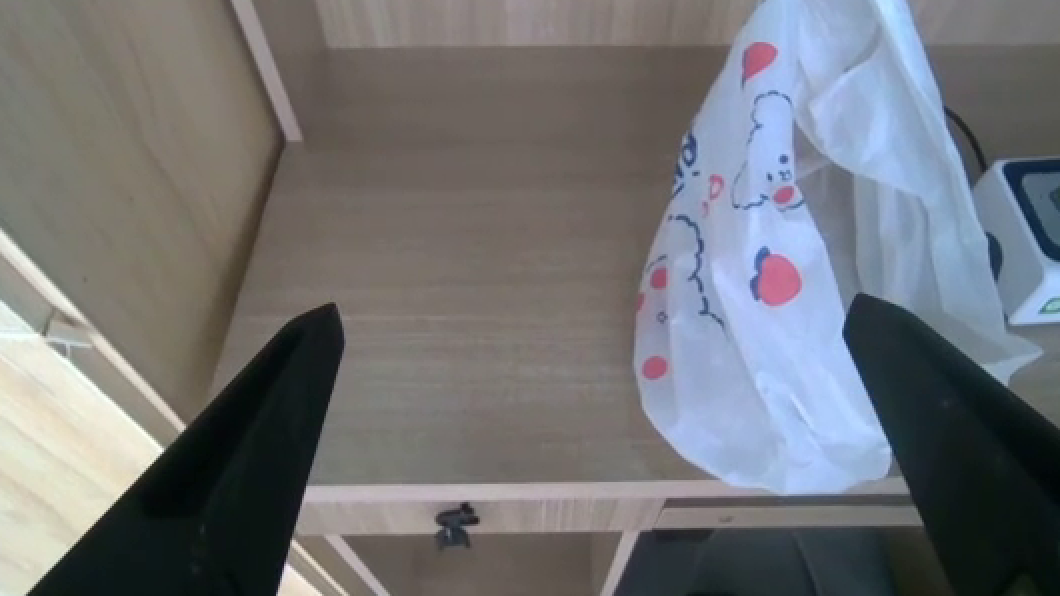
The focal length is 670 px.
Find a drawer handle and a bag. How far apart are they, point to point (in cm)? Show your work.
Drawer handle: pixel (457, 519), depth: about 46.1 cm
Bag: pixel (755, 399), depth: about 37.0 cm
Offset in the image plane: about 19.5 cm
Depth offset = 46.1 - 37.0 = 9.1 cm
Total distance = sqrt(offset in the image plane^2 + depth offset^2) = sqrt(19.5^2 + 9.1^2) = 21.5 cm
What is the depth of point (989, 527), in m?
0.089
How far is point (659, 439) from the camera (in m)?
0.440
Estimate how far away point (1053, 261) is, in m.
0.457
